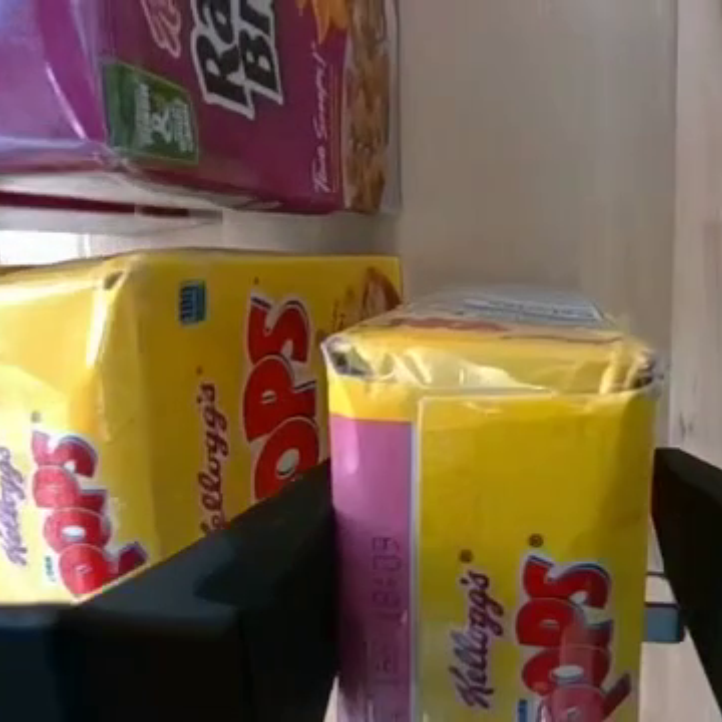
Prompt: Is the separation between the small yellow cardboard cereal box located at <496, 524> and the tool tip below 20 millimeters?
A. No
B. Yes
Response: A

